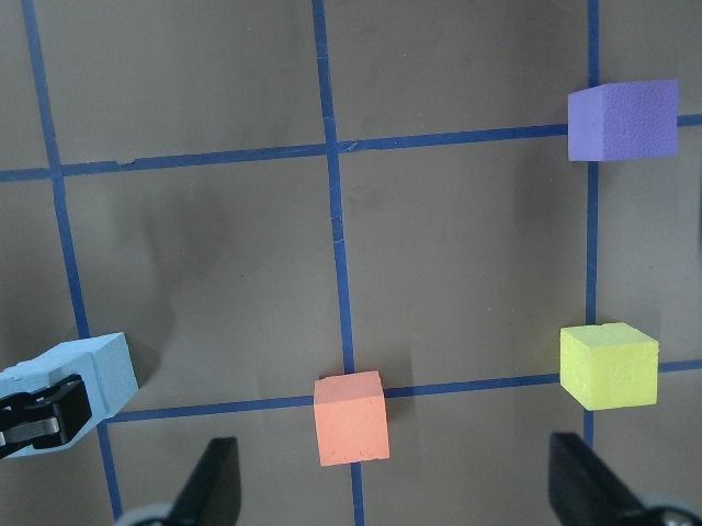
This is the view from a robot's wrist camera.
To grasp the orange cube at 351,415, the jaws have to slide left.
The approach depth from the fingertips to the orange cube at 351,415 is about 27 centimeters.
